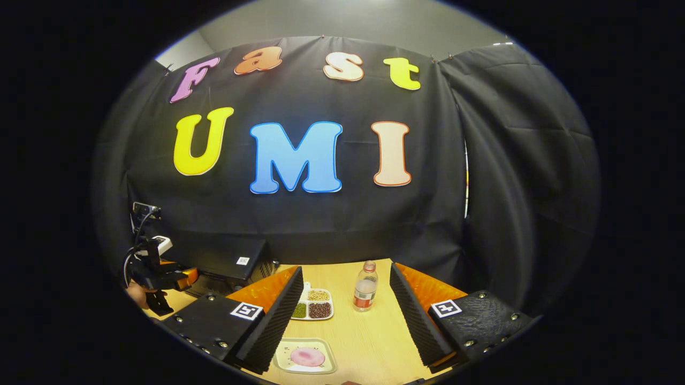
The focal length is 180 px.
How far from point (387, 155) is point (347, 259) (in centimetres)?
50.4

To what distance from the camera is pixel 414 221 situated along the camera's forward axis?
0.696m

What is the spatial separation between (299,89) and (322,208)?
0.535 meters

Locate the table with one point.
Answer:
(369, 342)

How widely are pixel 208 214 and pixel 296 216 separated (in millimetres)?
374

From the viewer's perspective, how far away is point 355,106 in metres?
0.577

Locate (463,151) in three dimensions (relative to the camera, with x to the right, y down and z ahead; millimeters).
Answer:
(550, -233, 624)

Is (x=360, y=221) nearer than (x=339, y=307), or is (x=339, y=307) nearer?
(x=339, y=307)

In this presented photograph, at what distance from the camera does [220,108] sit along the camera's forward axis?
0.459 meters

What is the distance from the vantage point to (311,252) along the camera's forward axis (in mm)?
639

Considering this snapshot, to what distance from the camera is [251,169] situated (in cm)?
54.2

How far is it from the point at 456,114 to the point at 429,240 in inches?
27.59

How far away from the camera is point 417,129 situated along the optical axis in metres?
0.633

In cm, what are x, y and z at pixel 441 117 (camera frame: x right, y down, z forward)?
(45.5, -41.5, 62.1)

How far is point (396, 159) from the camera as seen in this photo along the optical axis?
2.088ft

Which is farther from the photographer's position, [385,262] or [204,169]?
[385,262]

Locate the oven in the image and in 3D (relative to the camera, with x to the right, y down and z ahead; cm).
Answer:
[225, 259], at (-32.3, 19.6, 35.3)

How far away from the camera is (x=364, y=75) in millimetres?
561

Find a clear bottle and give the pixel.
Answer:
(365, 293)
